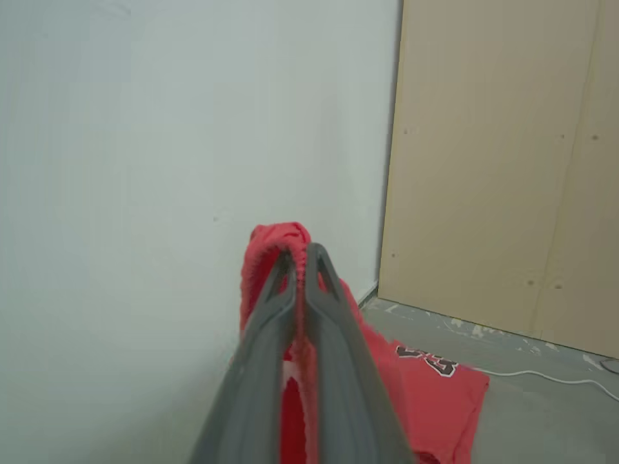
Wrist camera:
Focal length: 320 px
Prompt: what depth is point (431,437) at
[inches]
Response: Approximately 13.9in

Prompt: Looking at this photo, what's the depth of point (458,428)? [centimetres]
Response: Approximately 37.0cm

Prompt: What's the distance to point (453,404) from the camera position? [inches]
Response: Approximately 15.9in

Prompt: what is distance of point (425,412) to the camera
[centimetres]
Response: Approximately 38.6cm

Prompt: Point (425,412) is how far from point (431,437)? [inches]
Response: Approximately 1.4in

